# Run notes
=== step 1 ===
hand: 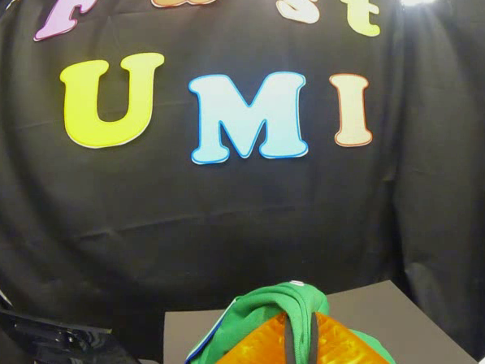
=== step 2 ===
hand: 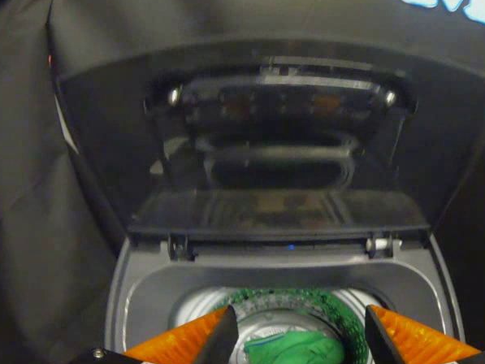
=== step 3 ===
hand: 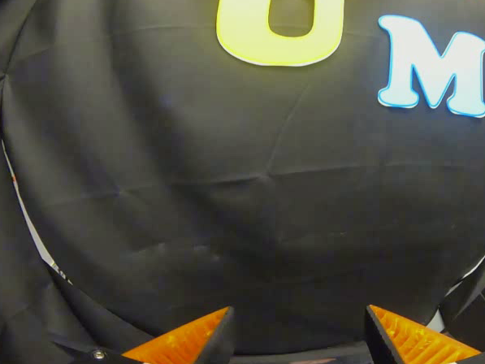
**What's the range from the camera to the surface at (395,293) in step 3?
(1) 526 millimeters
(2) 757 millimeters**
2

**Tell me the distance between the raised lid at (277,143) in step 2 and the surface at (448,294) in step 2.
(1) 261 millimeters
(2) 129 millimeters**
1

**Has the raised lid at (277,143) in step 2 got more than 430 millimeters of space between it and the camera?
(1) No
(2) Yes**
1

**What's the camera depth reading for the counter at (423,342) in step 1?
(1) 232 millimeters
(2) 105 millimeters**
1

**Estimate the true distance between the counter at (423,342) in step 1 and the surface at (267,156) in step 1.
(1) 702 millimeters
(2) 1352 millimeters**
1

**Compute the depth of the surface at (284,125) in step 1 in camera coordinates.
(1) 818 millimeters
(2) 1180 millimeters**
1

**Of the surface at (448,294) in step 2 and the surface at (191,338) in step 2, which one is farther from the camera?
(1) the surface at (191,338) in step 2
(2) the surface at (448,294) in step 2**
2

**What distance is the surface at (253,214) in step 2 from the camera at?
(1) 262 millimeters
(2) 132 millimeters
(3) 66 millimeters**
1

